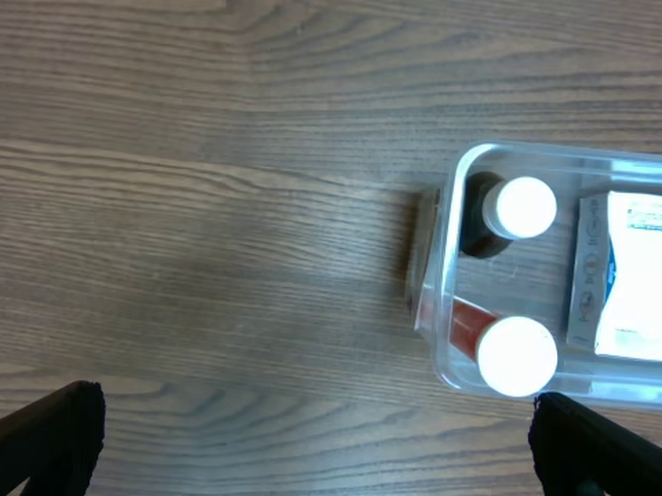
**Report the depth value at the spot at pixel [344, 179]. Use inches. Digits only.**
12.8

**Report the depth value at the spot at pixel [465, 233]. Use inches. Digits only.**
10.2

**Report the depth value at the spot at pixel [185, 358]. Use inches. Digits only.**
12.5

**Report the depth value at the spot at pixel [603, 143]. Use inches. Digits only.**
13.4

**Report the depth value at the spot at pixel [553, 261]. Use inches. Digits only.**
13.3

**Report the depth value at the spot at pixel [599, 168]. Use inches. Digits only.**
10.0

